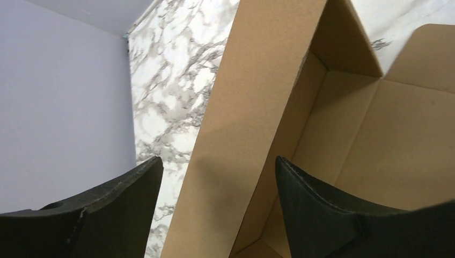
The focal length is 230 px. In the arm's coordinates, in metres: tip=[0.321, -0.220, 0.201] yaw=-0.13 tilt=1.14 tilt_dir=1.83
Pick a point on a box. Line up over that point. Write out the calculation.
Box: at (305, 106)
Going straight down, the gripper lands at: (218, 161)
Offset right in the picture ≈ -0.002 m
Offset up in the picture ≈ 0.066 m
Picture right, in the arm's axes = (cos(yaw), sin(yaw)) = (cos(-0.13), sin(-0.13)) = (0.992, -0.130)
Picture up, in the arm's axes = (-sin(yaw), cos(yaw)) = (0.130, 0.992)
Move = offset right × picture right + offset up × picture up = -0.002 × (0.992, -0.130) + 0.066 × (0.130, 0.992) = (0.007, 0.066) m
New position = tip + move = (0.321, -0.220) + (0.007, 0.066) = (0.328, -0.154) m
Length of the move = √(0.007² + 0.066²) = 0.066 m
Lined up to begin with (within 0.02 m)? 0.066 ≥ 0.02, so no
